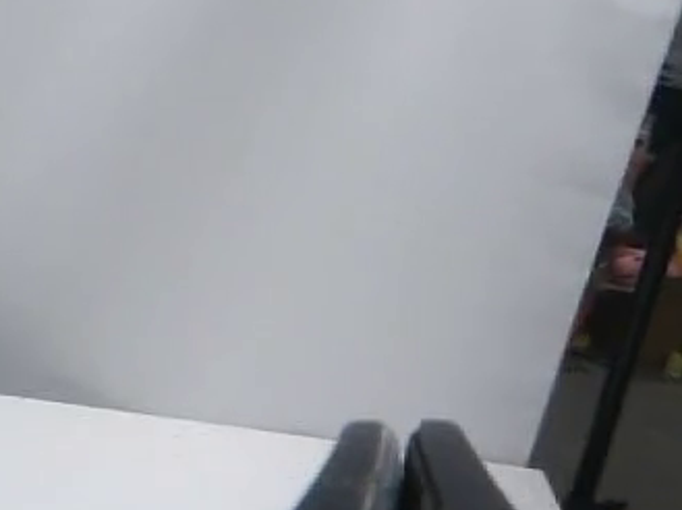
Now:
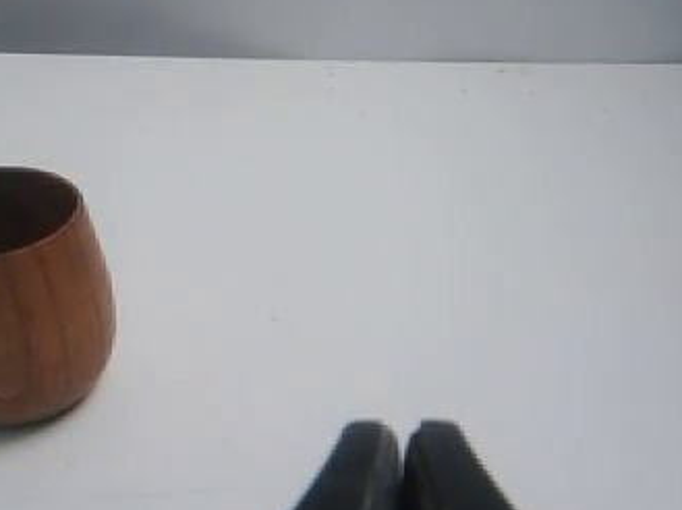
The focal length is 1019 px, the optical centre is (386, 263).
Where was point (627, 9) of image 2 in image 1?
[454, 412]
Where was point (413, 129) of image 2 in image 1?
out of view
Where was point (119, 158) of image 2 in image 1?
out of view
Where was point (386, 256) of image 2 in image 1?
out of view
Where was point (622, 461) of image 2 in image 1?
out of view
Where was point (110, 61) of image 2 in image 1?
out of view
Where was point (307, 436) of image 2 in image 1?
out of view
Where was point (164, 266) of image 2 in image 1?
out of view
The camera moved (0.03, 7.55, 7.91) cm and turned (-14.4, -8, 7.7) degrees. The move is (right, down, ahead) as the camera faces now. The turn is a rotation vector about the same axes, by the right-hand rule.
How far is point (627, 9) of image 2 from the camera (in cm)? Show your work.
Match in image 1: (454, 412)
Lens distortion: small
With the camera's turn undone = (454, 412) rotated by (14.4, 8, -7.7) degrees = (601, 135)
Disparity in y = 135 - 9 = 126 px
Pixels from centre = 135 - 263 = -128 px
Depth = (focal length × move down - pixels from centre × move ahead) / disparity = (1019 × 7.55 - (-128) × 7.91) / 126 = (7693.45 - (-1012.48)) / 126 = 8705.93 / 126 = 69.1 cm
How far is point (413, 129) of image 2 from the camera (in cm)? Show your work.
Match in image 1: out of view, so can't triangulate
Depth by eye ≈ 61.0 cm
